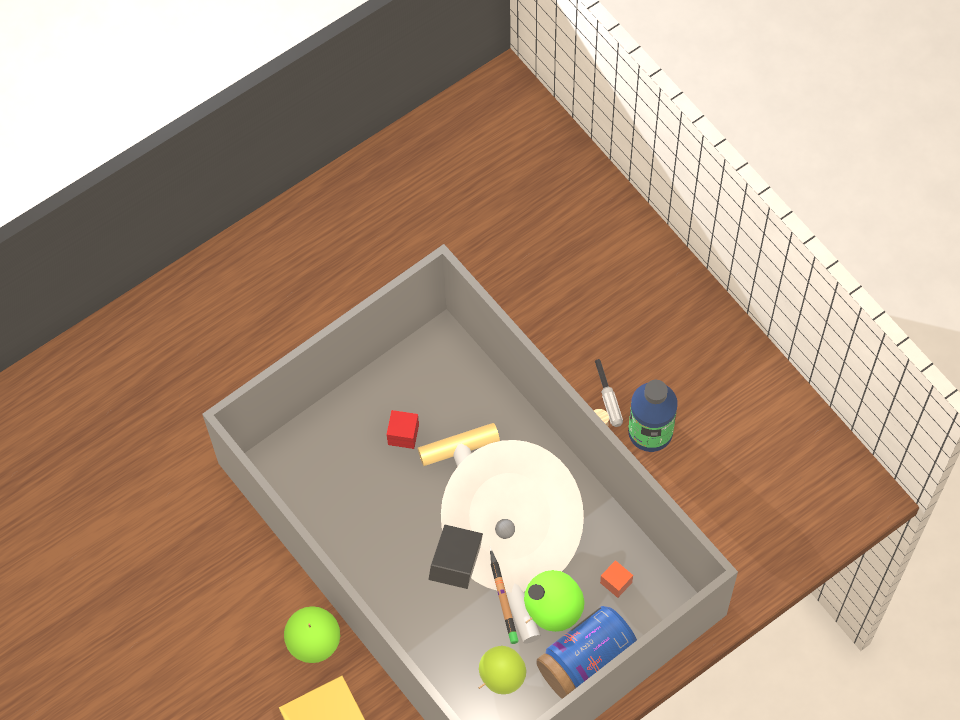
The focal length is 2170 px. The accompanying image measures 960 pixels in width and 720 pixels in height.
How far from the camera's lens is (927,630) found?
3.505 m

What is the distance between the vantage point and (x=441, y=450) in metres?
2.957

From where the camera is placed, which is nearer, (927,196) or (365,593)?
(365,593)

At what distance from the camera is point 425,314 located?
3042 millimetres

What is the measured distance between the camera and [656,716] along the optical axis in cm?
345.2

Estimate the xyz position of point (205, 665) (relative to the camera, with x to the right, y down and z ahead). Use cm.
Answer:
(-36.2, 40.3, 286.3)

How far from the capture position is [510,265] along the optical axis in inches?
122.38

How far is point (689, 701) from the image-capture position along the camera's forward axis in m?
3.462

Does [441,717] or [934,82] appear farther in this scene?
[934,82]

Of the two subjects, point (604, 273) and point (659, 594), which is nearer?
point (659, 594)

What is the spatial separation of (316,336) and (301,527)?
270 millimetres

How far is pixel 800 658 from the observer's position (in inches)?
137.34

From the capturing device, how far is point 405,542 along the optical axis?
9.607ft

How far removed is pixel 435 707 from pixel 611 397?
0.544 metres

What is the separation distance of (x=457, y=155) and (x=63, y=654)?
918 millimetres

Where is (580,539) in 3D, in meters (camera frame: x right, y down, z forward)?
(0.135, 0.242, 2.926)

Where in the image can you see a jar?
(585,650)

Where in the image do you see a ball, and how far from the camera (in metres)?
(505, 528), 2.859 metres

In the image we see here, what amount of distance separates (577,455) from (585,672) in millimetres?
332
